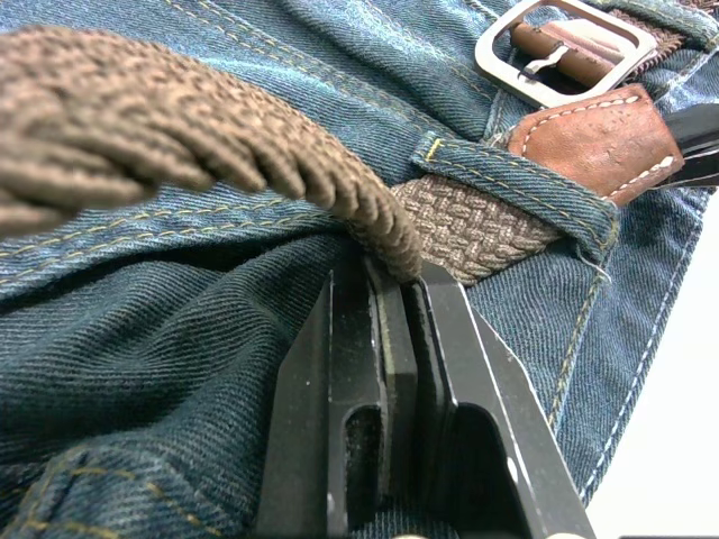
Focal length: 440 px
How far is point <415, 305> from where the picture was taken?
7.1 cm
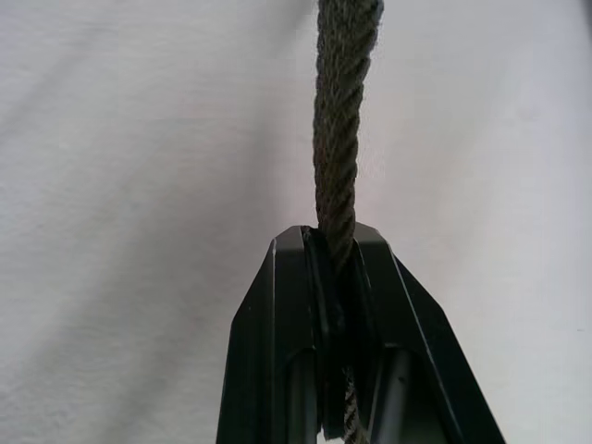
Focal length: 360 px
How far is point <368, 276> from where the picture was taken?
6.3 cm
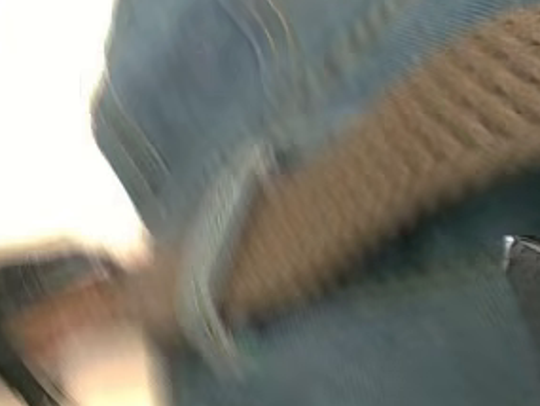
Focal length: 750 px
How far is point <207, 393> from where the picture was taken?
19.3 cm
